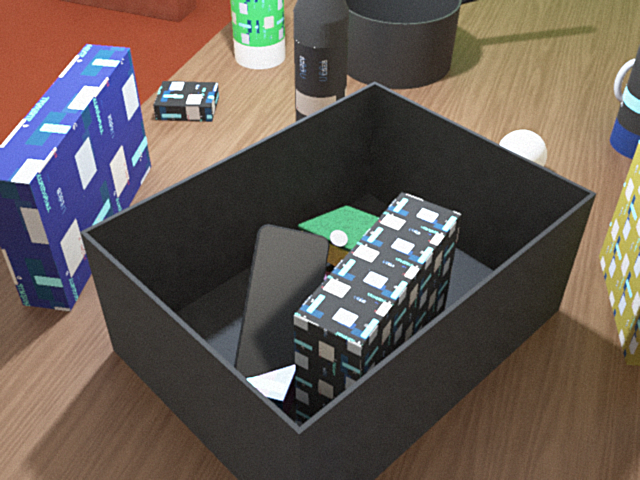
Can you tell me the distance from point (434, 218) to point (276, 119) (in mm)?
497

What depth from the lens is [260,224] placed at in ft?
2.837

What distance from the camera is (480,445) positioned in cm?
71.2

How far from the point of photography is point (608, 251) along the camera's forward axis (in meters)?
0.875

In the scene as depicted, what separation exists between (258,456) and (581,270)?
0.485 m

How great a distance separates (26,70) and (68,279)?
1922 millimetres

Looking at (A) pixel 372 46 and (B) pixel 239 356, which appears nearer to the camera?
(B) pixel 239 356

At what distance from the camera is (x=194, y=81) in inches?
48.20

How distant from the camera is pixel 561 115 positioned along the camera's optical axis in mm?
1152

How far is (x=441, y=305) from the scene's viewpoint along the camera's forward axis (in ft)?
2.555

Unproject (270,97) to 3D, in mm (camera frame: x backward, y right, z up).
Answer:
(-1188, -80, 229)

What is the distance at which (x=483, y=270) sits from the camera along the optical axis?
888 millimetres

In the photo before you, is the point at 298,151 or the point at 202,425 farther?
the point at 298,151

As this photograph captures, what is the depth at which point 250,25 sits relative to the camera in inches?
47.44

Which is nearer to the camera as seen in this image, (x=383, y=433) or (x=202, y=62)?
(x=383, y=433)

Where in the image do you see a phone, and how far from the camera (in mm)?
(278, 297), 740 mm

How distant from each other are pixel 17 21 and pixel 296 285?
246.9 cm

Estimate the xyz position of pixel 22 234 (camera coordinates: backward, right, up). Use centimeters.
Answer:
(-76.7, -30.9, 0.6)
